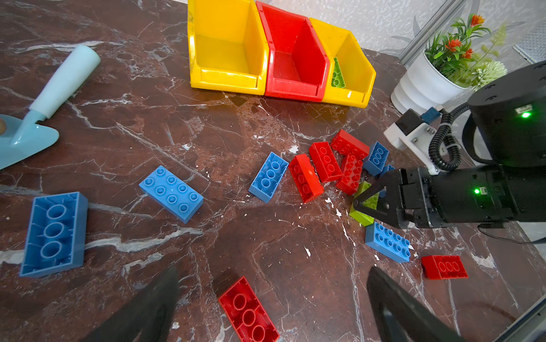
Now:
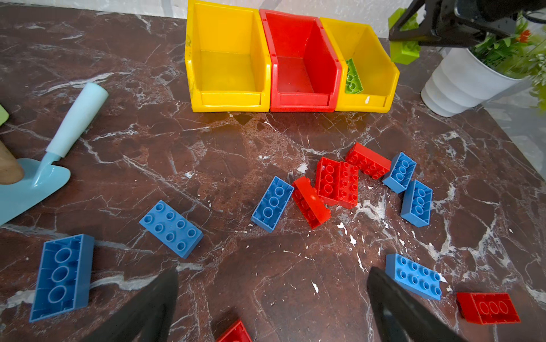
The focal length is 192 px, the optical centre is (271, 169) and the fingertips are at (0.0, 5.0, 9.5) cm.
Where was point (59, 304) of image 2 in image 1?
[52, 261]
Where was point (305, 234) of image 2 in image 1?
[297, 206]
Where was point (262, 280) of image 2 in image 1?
[260, 244]
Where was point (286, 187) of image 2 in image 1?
[281, 162]
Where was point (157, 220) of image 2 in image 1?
[157, 183]
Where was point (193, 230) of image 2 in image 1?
[196, 194]
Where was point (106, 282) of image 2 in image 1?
[102, 243]
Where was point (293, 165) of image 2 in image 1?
[285, 146]
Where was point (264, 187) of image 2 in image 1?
[260, 163]
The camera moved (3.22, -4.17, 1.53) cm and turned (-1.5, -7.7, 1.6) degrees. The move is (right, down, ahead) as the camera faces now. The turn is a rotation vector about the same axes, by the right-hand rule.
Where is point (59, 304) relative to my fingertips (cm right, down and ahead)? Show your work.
Same point in image 1: (52, 261)
Lens distortion: small
Without the rotation = (52, 261) rotated by (1.5, 7.7, -1.6) degrees = (108, 249)
Disparity in y = 249 - 304 = -55 px
Pixels from centre = 249 - 169 = 80 px
Depth = (focal length * move down - pixels from centre * move ahead) / disparity = (192 * (-4.17) - 80 * 1.53) / (-55) = (-800.64 - 122.4) / (-55) = -923.04 / (-55) = 16.8 cm
Right of the camera ≈ -18.7 cm
Down from the camera ≈ 11.1 cm
From the fingertips = (right, down, depth) - fingertips = (-18.7, 11.1, 16.8) - (0.0, 5.0, 9.5) = (-18.7, 6.1, 7.3) cm
If I closed now, would that point be between the fingertips? no
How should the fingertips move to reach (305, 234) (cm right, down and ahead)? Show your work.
Same point in image 1: (297, 206)
Lens distortion: small
Without the rotation = (297, 206) rotated by (1.5, 7.7, -1.6) degrees = (325, 201)
Disparity in y = 201 - 234 = -33 px
Pixels from centre = 201 - 169 = 32 px
Depth = (focal length * move down - pixels from centre * move ahead) / disparity = (192 * (-4.17) - 32 * 1.53) / (-33) = (-800.64 - 48.96) / (-33) = -849.6 / (-33) = 25.7 cm
Right of the camera ≈ 4.6 cm
Down from the camera ≈ 8.2 cm
From the fingertips = (right, down, depth) - fingertips = (4.6, 8.2, 25.7) - (0.0, 5.0, 9.5) = (4.6, 3.2, 16.2) cm
If I closed now, would that point be between the fingertips? no
